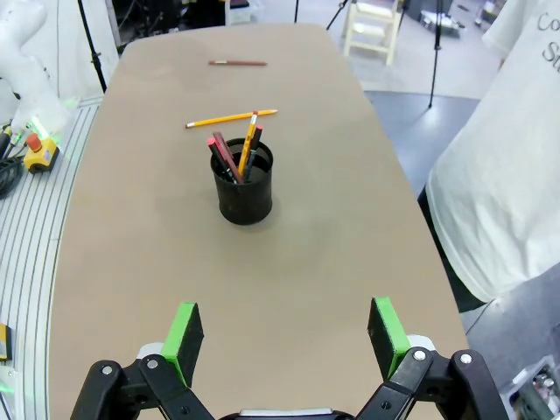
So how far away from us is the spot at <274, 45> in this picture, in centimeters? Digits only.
76.5
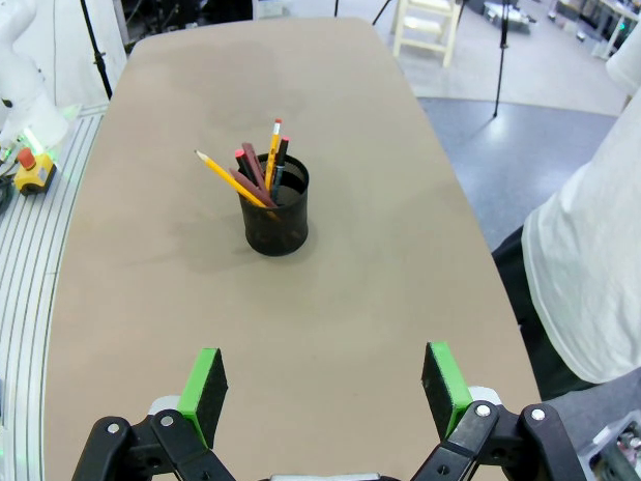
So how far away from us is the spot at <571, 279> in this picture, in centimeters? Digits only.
49.8
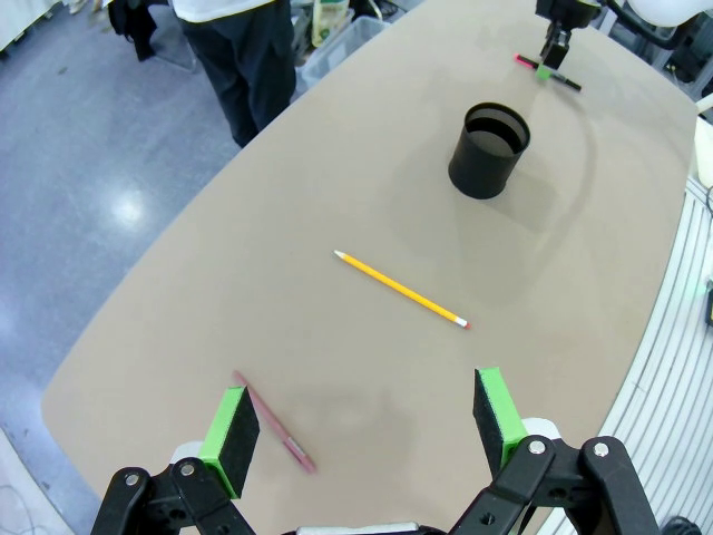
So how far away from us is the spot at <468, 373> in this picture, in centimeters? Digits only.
44.5
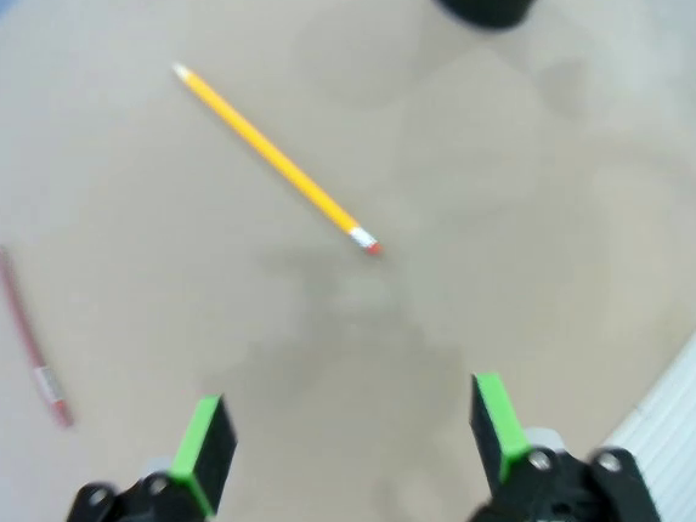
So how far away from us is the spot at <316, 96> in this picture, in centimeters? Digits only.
27.3
